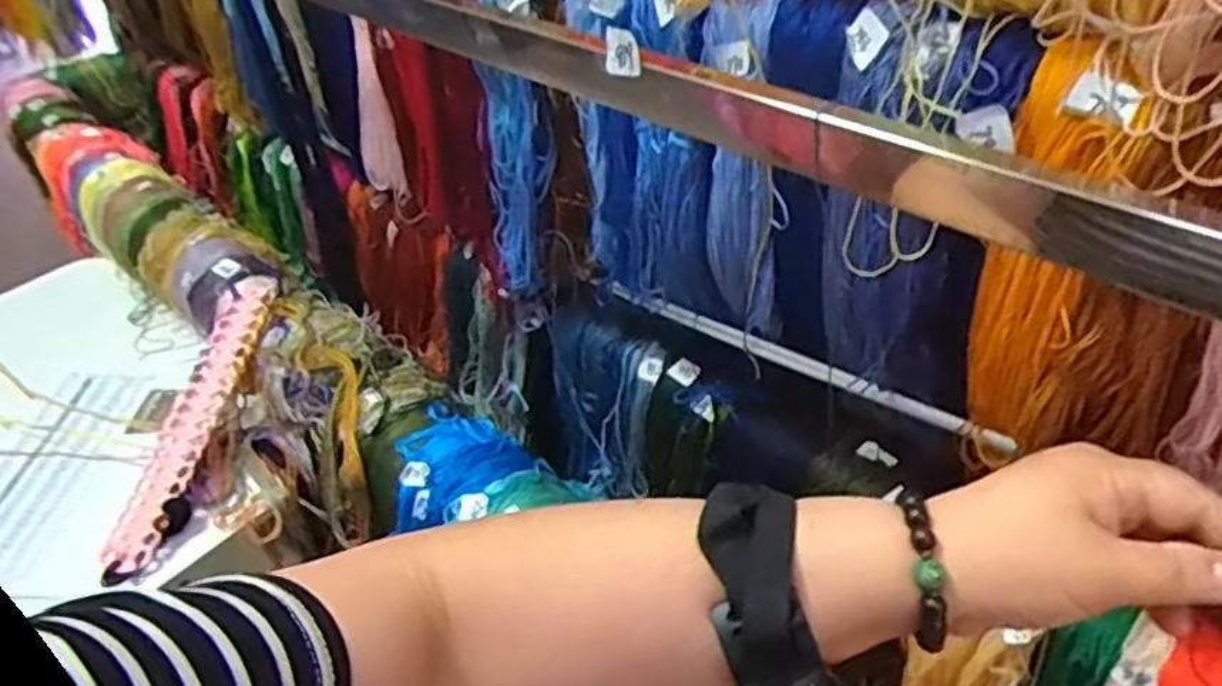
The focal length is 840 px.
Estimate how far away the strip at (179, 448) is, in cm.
82.3
